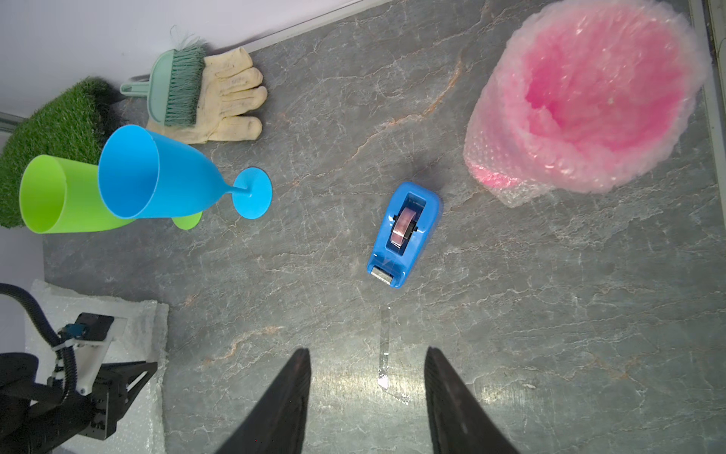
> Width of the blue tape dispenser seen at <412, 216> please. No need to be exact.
I'd put it at 0.05 m.
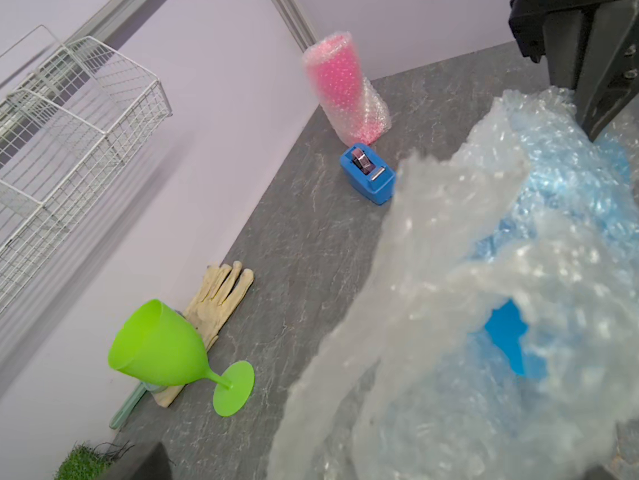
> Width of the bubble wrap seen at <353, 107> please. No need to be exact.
I'd put it at 0.09 m.
